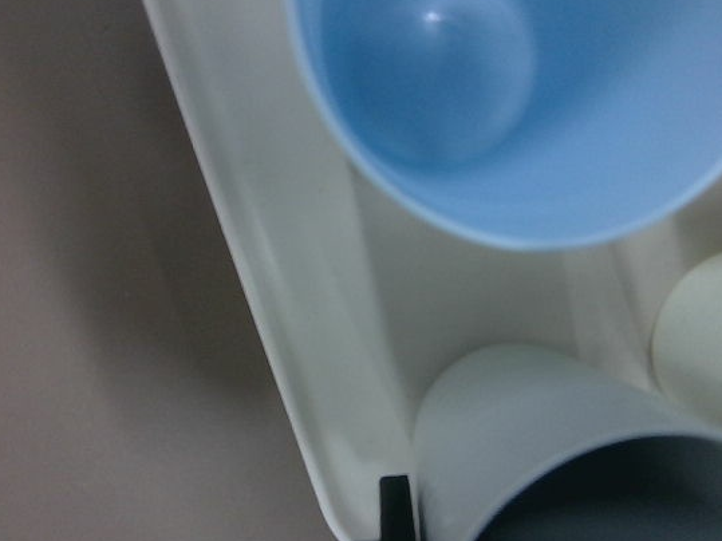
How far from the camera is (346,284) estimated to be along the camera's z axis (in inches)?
6.87

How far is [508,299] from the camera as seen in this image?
179 millimetres

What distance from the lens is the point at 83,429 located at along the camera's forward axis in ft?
0.575

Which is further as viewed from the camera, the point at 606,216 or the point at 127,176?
the point at 127,176

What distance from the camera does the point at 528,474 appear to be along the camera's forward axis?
111 millimetres

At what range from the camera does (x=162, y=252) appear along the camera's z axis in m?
0.169

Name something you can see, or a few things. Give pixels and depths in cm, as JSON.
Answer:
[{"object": "cup", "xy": [547, 438], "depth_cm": 12.0}]

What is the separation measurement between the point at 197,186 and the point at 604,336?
125 mm

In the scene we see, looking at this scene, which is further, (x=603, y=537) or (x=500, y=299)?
(x=500, y=299)

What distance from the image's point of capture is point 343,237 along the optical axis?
172mm

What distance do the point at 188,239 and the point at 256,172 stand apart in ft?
0.085

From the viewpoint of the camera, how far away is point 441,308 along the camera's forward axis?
0.178m

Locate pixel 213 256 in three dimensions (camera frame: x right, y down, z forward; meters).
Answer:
(-0.040, -0.004, 0.171)

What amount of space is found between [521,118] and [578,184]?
2.07 inches

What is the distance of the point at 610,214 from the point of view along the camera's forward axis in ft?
0.322

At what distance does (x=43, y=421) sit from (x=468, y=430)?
0.118 meters

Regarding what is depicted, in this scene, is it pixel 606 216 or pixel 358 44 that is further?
pixel 358 44

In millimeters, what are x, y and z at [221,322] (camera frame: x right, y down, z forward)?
(-39, 14, 174)
